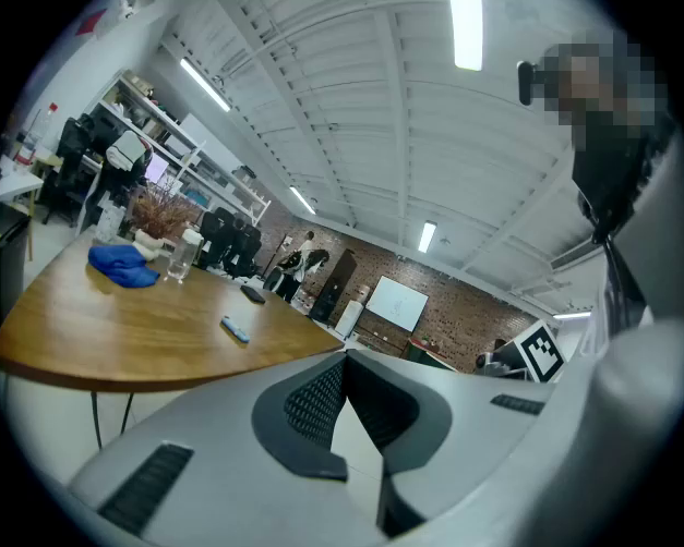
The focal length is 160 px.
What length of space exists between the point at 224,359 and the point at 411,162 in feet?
8.742

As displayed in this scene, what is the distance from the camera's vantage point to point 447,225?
2691mm

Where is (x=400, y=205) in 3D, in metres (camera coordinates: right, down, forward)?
(1.050, -1.219, 2.723)

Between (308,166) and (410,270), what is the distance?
10.814 feet

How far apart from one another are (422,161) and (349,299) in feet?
10.215

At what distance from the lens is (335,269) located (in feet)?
10.651

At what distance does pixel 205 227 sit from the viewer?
6.075ft

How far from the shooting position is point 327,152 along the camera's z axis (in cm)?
243.9

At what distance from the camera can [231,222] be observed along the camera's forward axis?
2125mm

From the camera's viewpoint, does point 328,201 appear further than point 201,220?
Yes

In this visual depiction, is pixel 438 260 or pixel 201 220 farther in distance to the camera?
pixel 438 260

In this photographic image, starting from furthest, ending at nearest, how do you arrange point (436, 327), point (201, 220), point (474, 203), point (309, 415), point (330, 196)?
point (330, 196), point (436, 327), point (201, 220), point (474, 203), point (309, 415)

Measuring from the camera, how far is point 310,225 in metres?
4.835

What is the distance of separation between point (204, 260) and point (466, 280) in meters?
5.123

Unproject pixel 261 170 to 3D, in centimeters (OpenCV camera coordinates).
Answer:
(-191.9, -244.9, 330.9)

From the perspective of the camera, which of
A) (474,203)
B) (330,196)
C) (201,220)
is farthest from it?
(330,196)

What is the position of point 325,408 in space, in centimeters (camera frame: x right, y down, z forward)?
(-0.9, 7.5, 7.7)

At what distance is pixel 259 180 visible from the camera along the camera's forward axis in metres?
3.415

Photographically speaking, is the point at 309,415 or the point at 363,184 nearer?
the point at 309,415

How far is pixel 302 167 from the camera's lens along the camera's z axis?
3165 mm

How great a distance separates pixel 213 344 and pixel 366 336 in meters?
3.626

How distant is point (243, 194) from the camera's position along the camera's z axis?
3.243 meters

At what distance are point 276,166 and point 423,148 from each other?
325.5 cm
